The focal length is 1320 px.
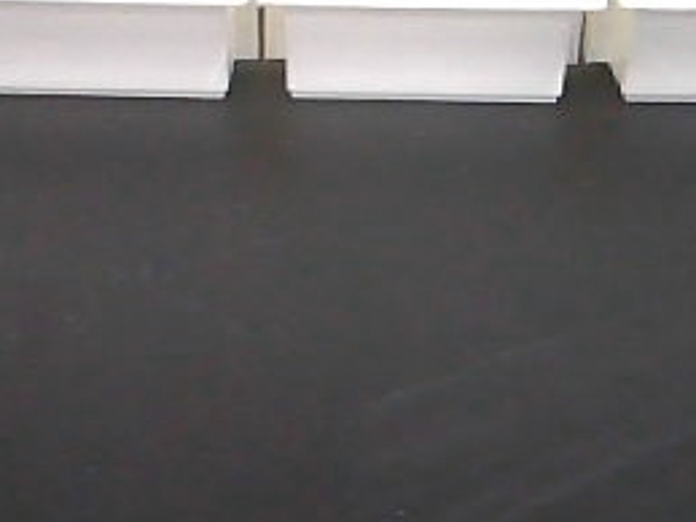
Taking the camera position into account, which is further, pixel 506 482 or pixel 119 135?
pixel 119 135

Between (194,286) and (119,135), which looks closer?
(194,286)

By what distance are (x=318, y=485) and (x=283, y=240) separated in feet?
0.485

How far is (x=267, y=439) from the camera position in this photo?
1.283 ft

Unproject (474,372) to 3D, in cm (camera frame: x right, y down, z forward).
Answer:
(4.0, 3.6, 42.4)

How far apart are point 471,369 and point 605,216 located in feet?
0.420

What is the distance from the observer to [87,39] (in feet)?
1.978

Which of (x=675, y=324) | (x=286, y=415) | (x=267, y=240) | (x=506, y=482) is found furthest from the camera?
(x=267, y=240)

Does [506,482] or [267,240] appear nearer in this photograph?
[506,482]

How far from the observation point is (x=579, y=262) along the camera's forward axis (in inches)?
19.29

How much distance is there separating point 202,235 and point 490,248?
109mm

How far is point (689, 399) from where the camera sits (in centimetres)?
41.4

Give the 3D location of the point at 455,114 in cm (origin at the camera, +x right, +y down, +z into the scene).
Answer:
(4.9, -6.8, 61.1)

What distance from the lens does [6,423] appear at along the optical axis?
39.6cm

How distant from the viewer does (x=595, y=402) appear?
41.1 cm

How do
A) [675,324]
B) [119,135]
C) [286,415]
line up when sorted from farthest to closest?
[119,135]
[675,324]
[286,415]

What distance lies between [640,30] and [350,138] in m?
0.143

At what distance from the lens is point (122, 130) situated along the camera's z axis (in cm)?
58.7

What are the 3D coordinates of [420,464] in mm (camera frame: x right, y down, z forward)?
(21, 59, 382)

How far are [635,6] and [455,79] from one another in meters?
0.088

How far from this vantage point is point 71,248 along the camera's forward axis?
19.39 inches

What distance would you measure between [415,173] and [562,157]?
68 mm

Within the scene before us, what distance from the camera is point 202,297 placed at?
0.463 metres
